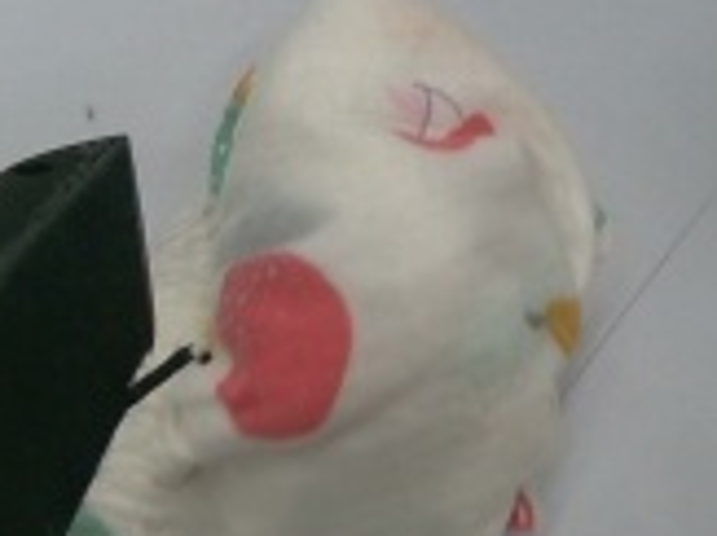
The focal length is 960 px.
[INFO] camera proximity the spot at pixel <437, 19> vs the spot at pixel <530, 217>: The spot at pixel <530, 217>
[INFO] camera proximity the spot at pixel <336, 481> vs the spot at pixel <186, 261>: The spot at pixel <336, 481>
[INFO] the spot at pixel <490, 314> depth from viewpoint: 6.2 in
[INFO] lens-to-spot at pixel <384, 90> distance: 6.9 in
[INFO] the spot at pixel <318, 489> depth: 6.4 in
